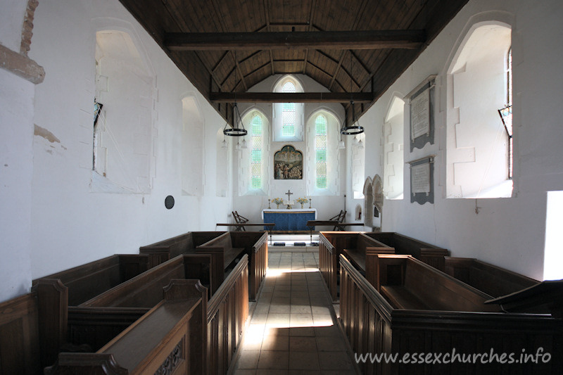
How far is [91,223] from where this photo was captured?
270 cm

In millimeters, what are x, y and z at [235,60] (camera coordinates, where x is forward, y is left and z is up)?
(7469, 1219, 3349)

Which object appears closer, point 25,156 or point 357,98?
point 25,156

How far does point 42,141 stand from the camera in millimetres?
2135

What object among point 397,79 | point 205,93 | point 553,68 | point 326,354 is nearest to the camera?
point 553,68

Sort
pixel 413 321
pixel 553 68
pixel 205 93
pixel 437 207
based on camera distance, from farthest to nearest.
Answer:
1. pixel 205 93
2. pixel 437 207
3. pixel 553 68
4. pixel 413 321

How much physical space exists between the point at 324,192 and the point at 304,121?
2797mm

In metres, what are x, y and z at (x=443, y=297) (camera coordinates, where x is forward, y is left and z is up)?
(2.30, -1.32, -0.89)

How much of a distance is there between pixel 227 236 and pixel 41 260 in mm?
3146

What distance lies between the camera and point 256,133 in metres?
10.9

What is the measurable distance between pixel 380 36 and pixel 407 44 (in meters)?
0.43

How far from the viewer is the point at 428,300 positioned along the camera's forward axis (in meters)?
2.51

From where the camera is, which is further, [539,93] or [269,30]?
[269,30]

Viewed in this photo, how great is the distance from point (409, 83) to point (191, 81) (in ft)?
13.3

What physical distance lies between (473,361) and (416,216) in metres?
3.19

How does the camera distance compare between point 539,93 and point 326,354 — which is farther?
point 326,354

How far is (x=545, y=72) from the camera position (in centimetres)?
207

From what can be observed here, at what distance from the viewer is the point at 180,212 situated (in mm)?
5059

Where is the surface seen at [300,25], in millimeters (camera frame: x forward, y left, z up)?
(6914, -456, 3962)

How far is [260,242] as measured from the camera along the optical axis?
4508mm

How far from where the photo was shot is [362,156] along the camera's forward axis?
9008 millimetres

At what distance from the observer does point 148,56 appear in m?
3.90

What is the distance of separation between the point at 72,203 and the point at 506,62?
4700 millimetres
